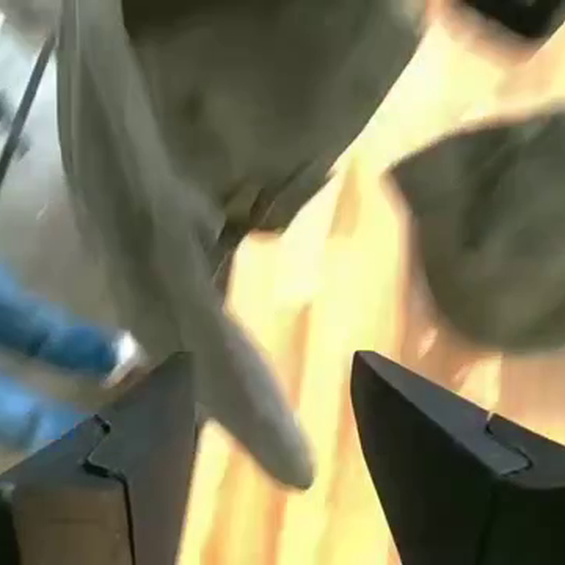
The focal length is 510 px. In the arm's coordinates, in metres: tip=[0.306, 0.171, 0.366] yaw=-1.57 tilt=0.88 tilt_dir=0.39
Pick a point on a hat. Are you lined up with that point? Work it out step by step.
Hat: at (529, 190)
Spot straight below the gripper: (437, 477)
Offset right in the image: about 0.091 m
Offset up in the image: about 0.150 m
Image right, in the arm's axes = (cos(yaw), sin(yaw)) = (cos(-1.57), sin(-1.57)) = (0.001, -1.000)
Image up, in the arm's axes = (-sin(yaw), cos(yaw)) = (1.000, 0.001)
Move = offset right * image right + offset up * image up = 0.091 * (0.001, -1.000) + 0.150 * (1.000, 0.001) = (0.150, -0.091) m
New position = tip + move = (0.306, 0.171) + (0.150, -0.091) = (0.456, 0.080) m
Distance to move = sqrt(0.150^2 + (-0.091)^2) = 0.175 m
Lined up (within 0.02 m)? 0.175 >= 0.02, so no
